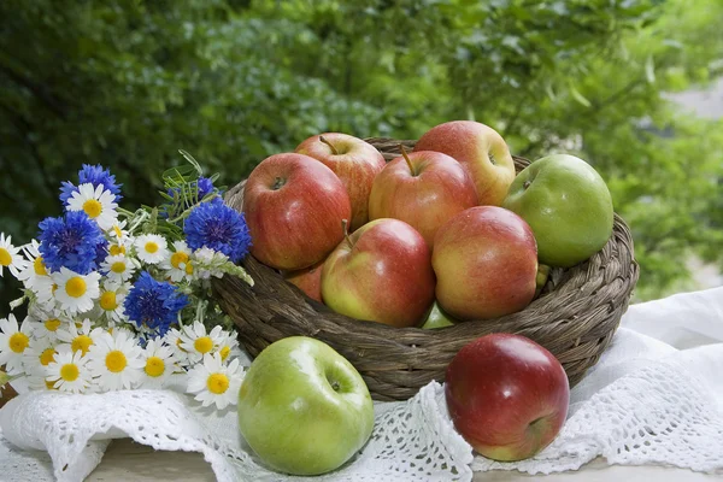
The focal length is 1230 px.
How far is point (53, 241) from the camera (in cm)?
74.5
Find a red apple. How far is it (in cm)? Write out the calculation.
Location: (506, 395)
Endpoints: (470, 342), (542, 447)
Size in pixels = √((542 - 470)² + (447 - 342)²) = 127 px
Real size ≈ 7.4 cm
Distance = focal length · real size / size in pixels = 1230 · 7.4 / 127 = 71.7 cm
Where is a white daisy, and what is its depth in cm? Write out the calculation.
Location: (116, 362)
Endpoints: (113, 330), (119, 389)
Size in pixels = √((119 - 113)² + (389 - 330)²) = 59 px
Real size ≈ 3.7 cm
Distance = focal length · real size / size in pixels = 1230 · 3.7 / 59 = 77.1 cm
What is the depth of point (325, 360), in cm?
73.7
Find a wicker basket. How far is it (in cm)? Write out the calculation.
Location: (430, 352)
Endpoints: (235, 319), (625, 309)
Size in pixels = √((625 - 235)² + (319 - 309)²) = 390 px
Real size ≈ 24.8 cm
Distance = focal length · real size / size in pixels = 1230 · 24.8 / 390 = 78.2 cm
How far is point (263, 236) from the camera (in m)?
0.836
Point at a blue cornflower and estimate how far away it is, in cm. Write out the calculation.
Location: (71, 242)
Endpoints: (40, 233), (105, 252)
Size in pixels = √((105 - 40)² + (252 - 233)²) = 68 px
Real size ≈ 4.1 cm
Distance = focal length · real size / size in pixels = 1230 · 4.1 / 68 = 74.2 cm
